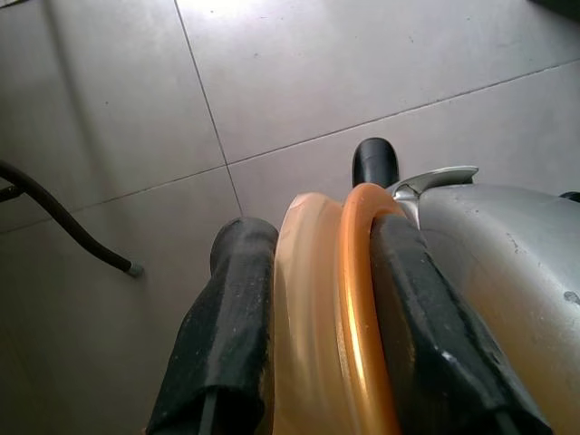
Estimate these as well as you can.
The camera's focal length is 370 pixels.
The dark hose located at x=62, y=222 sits 55.0 centimeters from the camera.
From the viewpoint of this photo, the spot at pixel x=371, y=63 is 59.5 centimeters away.
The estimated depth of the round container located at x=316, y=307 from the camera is 7.9 centimeters.
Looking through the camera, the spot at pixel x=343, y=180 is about 63.1 centimeters away.
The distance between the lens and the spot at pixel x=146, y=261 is 69.7 centimeters.
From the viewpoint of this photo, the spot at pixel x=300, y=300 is 8.1 centimeters away.
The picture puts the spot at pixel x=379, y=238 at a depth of 8.7 centimeters.
